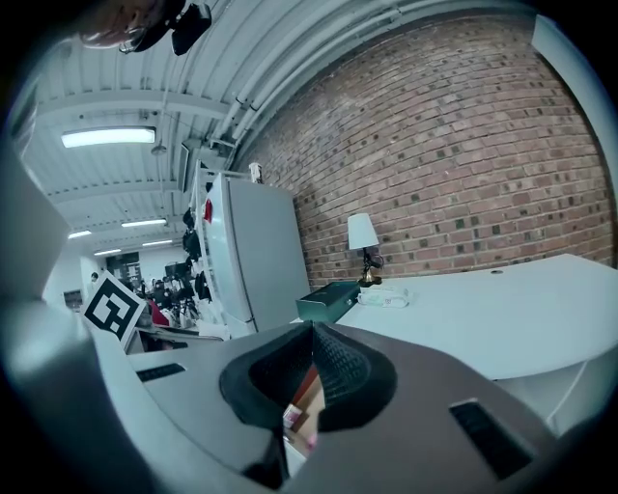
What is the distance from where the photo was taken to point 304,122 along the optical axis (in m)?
1.05

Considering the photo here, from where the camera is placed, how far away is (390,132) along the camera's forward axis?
0.66 meters

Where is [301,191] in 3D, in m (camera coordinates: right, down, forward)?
(-0.077, -0.456, 1.157)

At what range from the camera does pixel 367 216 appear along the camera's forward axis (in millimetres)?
740

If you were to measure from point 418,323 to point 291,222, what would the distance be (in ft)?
3.21

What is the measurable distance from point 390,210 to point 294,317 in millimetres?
933

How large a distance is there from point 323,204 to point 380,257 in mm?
537

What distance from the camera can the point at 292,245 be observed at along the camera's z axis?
1066mm

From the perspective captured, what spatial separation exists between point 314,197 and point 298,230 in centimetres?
30.7

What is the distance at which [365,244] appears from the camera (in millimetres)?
716

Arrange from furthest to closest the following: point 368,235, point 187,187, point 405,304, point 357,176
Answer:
1. point 187,187
2. point 357,176
3. point 368,235
4. point 405,304

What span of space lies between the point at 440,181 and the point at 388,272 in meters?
0.57

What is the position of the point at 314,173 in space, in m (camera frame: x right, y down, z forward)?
(0.024, -0.568, 1.053)

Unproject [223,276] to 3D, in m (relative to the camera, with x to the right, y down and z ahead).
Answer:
(-0.558, 0.190, 0.838)

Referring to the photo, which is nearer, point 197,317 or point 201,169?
point 201,169

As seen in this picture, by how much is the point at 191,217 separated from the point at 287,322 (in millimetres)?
1683

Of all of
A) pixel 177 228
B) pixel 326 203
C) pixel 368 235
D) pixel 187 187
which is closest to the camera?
pixel 368 235

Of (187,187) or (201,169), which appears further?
(187,187)

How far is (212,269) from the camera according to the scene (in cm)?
101.6

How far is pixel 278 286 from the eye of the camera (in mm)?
918

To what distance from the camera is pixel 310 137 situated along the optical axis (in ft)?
3.39

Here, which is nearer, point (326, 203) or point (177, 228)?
point (326, 203)

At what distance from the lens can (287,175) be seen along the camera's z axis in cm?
125.2
